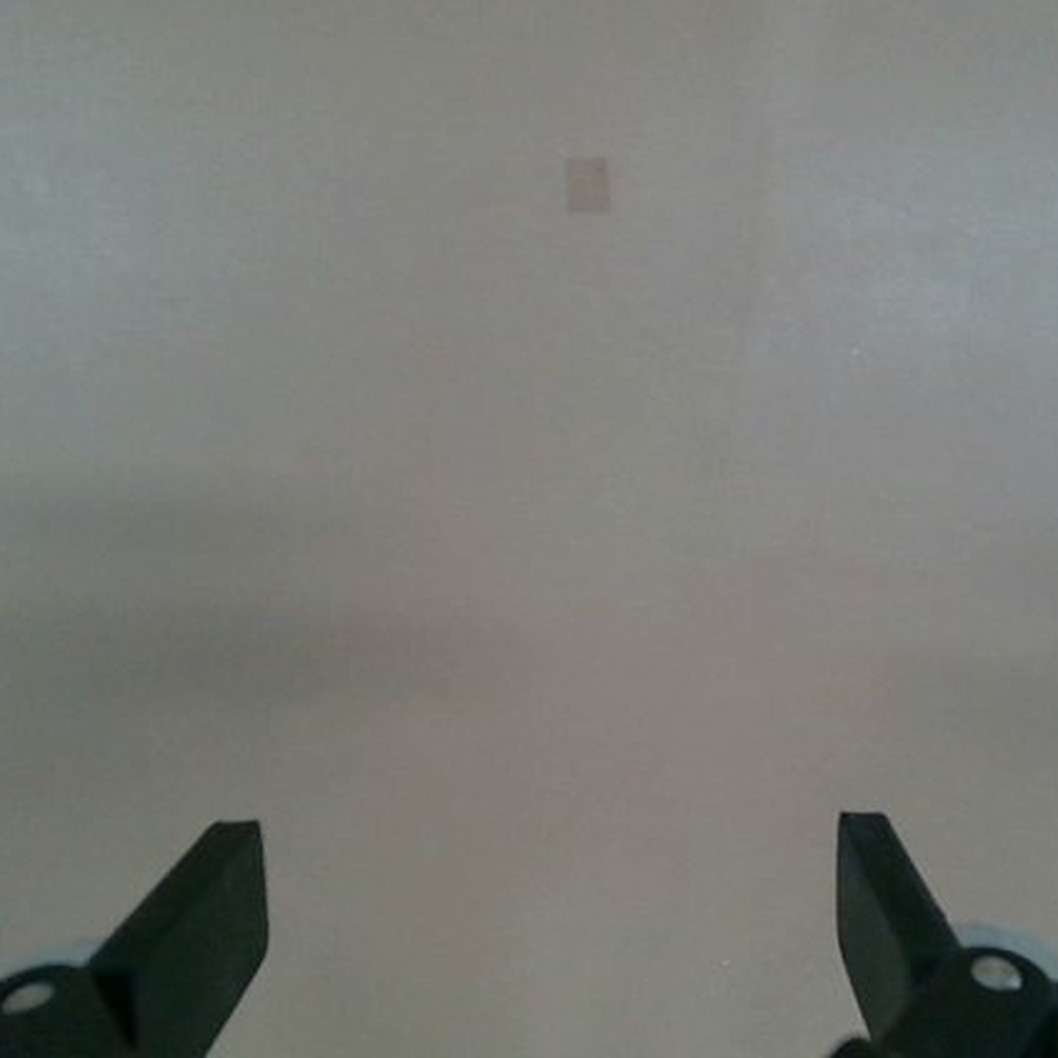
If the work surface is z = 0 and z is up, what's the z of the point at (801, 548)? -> The point at (801, 548) is 0.0 centimetres above the work surface.
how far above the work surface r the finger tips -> The fingertips are 39.4 centimetres off the work surface.
